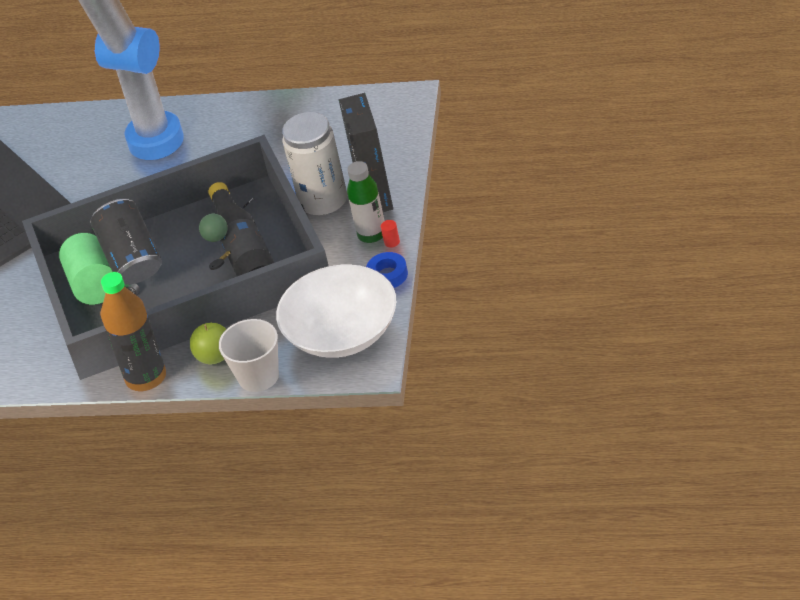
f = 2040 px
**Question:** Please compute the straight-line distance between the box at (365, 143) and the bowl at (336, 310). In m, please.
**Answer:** Estimated: 0.26 metres.

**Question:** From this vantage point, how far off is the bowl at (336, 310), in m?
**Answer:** Estimated at 3.01 metres.

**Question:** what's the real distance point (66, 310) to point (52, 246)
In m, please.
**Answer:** They're about 0.14 metres apart.

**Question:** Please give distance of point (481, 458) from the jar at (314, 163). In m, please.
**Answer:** approx 0.75 metres

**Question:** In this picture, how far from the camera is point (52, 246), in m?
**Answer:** That's 3.19 metres.

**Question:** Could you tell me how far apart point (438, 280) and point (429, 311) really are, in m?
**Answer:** Estimated: 0.08 metres.

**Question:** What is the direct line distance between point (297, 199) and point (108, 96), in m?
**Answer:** Estimated: 1.51 metres.

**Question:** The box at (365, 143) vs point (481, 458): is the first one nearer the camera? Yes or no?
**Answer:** yes

